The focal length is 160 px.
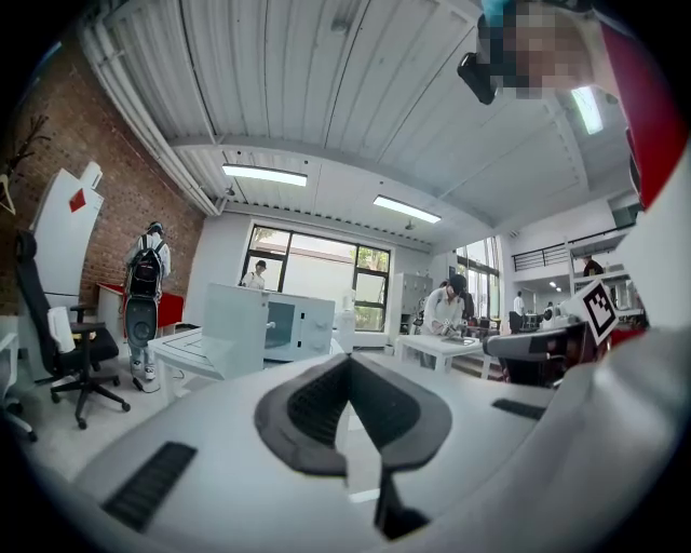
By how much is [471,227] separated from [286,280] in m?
4.23

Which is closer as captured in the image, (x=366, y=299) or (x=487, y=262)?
(x=366, y=299)

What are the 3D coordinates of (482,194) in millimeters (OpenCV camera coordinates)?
(2153, -1293, 2002)

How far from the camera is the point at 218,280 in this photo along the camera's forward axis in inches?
110.39

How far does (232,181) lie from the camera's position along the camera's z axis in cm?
232.3

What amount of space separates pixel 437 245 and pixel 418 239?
1.924 ft

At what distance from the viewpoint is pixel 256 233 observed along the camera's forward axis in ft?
11.01

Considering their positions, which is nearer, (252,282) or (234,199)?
(252,282)

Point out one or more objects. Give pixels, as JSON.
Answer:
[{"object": "microwave", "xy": [270, 324]}]

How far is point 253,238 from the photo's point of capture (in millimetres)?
3322

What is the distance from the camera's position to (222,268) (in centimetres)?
285.6

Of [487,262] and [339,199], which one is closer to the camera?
[339,199]

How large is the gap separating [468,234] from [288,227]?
4.03 m

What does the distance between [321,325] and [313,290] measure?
317.4cm

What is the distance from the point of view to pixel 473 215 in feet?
7.64

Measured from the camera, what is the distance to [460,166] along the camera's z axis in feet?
5.39

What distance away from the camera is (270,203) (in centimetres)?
304.3

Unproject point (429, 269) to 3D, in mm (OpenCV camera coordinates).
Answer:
(2306, -180, 4291)
